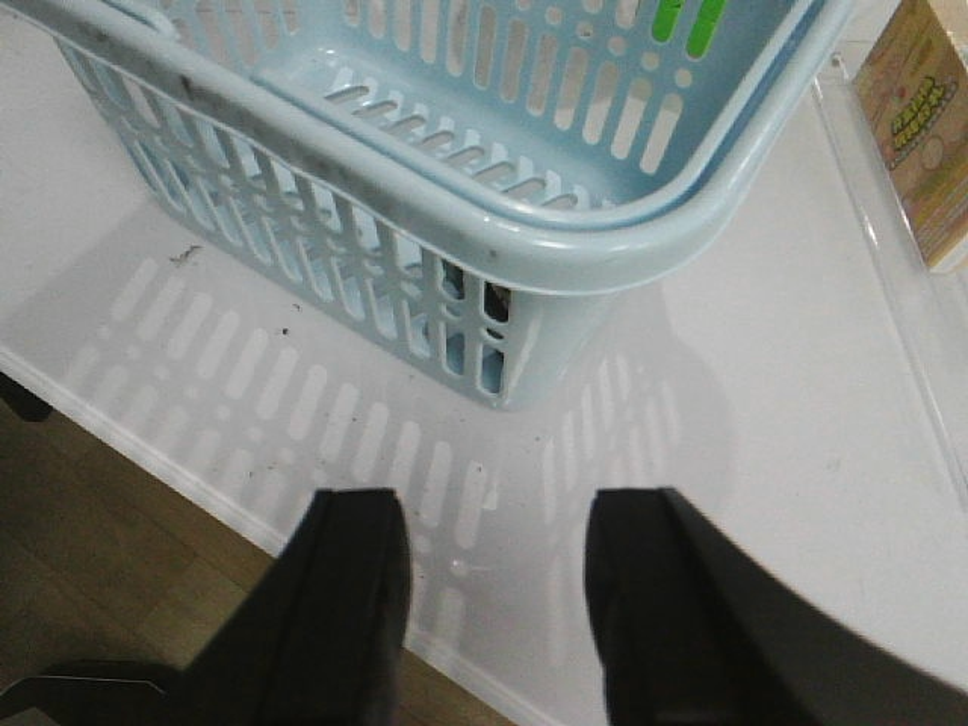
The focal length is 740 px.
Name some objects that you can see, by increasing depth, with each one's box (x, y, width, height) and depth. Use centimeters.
1. light blue plastic basket: [0, 0, 852, 407]; 20.6 cm
2. clear plastic tray: [814, 42, 154, 463]; 42.6 cm
3. brown cardboard box: [855, 0, 113, 272]; 44.0 cm

